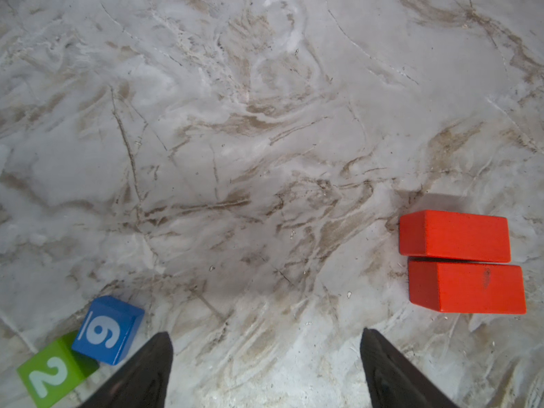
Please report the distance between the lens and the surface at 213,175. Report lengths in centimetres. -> 18.1 centimetres
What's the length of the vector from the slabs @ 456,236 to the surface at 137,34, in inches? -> 11.1 inches
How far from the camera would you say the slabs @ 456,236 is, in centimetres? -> 15.6 centimetres
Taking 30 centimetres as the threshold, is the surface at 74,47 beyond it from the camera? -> nope
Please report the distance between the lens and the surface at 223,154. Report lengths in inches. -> 7.3 inches
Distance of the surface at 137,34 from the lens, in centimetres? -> 19.8 centimetres
